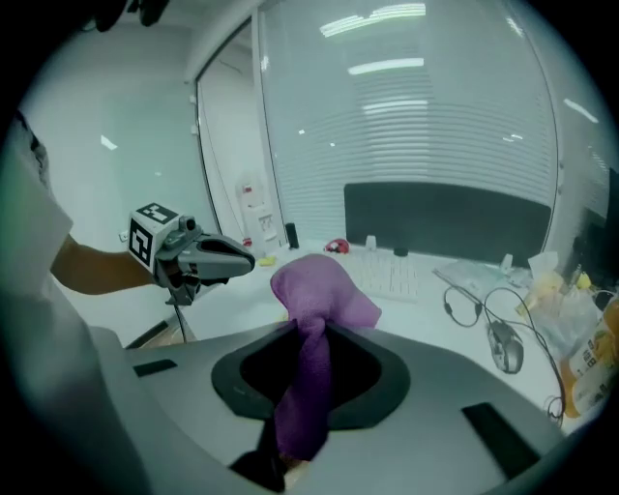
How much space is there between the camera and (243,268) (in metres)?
0.189

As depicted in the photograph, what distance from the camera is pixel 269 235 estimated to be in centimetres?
181.0

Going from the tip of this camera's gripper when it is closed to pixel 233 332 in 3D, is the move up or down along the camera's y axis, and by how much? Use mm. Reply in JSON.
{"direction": "down", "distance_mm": 140}

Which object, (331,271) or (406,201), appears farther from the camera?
(406,201)

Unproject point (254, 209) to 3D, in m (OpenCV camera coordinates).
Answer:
(-0.661, -0.447, 1.649)

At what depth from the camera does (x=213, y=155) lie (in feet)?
3.837

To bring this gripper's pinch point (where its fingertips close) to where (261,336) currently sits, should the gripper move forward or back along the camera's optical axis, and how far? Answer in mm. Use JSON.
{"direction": "back", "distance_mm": 33}

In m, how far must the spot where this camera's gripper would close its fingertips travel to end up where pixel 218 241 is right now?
0.191

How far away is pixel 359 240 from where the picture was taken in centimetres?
56.9

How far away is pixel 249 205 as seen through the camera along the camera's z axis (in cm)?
169.3

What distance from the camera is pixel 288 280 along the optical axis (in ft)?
0.433

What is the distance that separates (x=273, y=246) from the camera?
1.853m

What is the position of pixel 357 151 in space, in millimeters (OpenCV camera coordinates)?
(174, -354, 472)

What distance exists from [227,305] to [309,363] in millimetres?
368

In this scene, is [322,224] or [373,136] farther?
[322,224]

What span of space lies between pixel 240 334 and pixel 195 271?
15.0 cm

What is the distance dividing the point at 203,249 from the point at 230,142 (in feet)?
5.640

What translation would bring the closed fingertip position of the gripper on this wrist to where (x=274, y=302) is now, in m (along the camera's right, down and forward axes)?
(-0.088, 0.093, 0.257)

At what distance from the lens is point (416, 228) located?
0.436 meters

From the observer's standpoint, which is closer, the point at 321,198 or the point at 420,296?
the point at 420,296

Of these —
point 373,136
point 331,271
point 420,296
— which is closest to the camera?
point 331,271

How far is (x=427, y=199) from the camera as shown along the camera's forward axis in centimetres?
38.4

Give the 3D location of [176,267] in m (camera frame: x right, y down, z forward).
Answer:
(-0.183, 0.028, 0.158)

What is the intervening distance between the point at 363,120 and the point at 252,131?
1575 millimetres

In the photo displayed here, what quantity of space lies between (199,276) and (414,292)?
0.414 meters

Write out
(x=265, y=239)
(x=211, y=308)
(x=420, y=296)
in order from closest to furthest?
(x=420, y=296) → (x=211, y=308) → (x=265, y=239)

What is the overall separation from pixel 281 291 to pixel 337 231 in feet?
1.820
